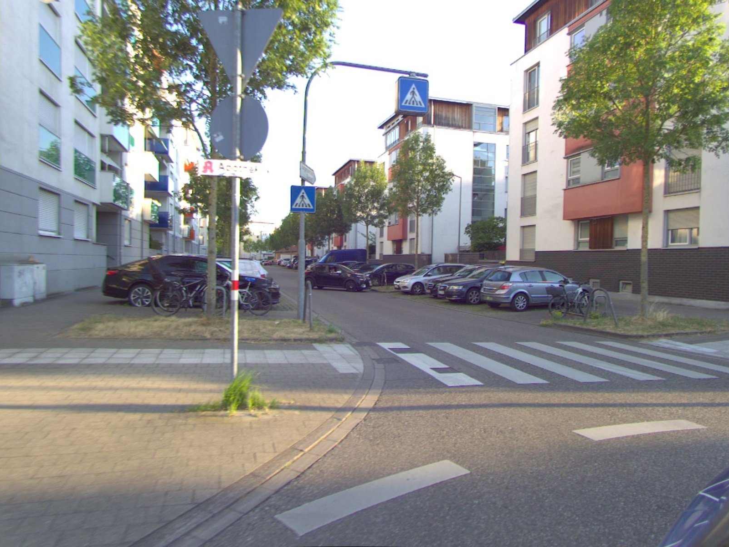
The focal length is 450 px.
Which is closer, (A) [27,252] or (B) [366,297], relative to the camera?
(A) [27,252]

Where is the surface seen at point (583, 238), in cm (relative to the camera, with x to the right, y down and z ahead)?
(1009, -155, 2121)

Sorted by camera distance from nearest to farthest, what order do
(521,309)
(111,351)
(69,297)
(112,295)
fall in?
1. (111,351)
2. (112,295)
3. (69,297)
4. (521,309)

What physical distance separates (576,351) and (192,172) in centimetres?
2105

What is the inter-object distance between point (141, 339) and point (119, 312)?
11.8 feet

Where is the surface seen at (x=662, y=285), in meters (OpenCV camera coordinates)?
(11.07, 0.43, 17.21)

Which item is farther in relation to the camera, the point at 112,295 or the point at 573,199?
the point at 573,199

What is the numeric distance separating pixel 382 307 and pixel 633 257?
10.6 meters

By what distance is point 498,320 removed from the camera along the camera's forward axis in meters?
12.9

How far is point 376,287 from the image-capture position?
2605 cm

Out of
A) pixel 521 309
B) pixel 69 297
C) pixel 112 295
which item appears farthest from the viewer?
pixel 521 309

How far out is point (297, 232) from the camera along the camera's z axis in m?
58.6

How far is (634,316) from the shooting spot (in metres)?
12.1

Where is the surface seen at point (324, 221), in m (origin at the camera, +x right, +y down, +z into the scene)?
(-4.41, -5.46, 48.86)

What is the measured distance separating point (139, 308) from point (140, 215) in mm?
18370

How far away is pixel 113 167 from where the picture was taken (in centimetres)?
2179

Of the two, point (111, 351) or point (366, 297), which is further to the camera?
point (366, 297)

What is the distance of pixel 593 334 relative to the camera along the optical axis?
10932 millimetres

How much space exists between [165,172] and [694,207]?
36.4 meters

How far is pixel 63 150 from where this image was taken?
14.9 m

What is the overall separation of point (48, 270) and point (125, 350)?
9719 millimetres

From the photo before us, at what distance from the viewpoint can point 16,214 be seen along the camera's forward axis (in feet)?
38.5

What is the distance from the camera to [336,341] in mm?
8290
